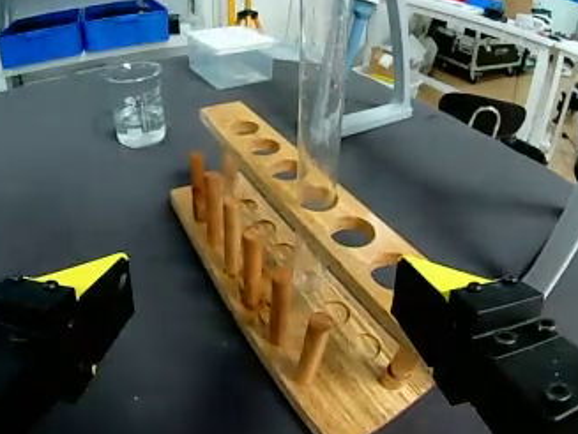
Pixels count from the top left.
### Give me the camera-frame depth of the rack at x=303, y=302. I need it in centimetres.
22.9 centimetres

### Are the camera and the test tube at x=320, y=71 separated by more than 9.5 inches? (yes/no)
No

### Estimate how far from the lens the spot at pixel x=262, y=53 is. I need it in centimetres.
52.7 centimetres

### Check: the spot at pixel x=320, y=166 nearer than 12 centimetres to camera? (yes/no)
No

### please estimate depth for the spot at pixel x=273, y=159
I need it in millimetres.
224 millimetres

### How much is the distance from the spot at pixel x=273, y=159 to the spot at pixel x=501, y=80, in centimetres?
364.7 centimetres

